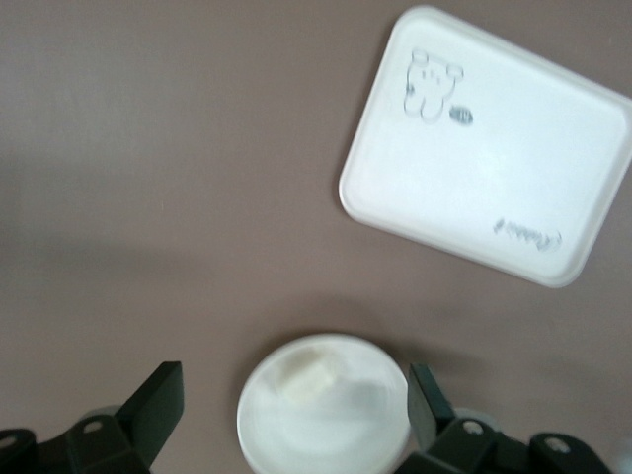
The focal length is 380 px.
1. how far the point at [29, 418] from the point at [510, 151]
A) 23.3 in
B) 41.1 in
A
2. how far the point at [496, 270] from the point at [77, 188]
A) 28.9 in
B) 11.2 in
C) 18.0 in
C
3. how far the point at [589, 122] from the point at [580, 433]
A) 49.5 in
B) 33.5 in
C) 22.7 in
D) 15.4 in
D
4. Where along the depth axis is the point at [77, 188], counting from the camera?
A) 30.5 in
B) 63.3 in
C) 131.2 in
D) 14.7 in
D
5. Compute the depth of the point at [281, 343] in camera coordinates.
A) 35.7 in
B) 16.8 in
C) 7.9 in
B
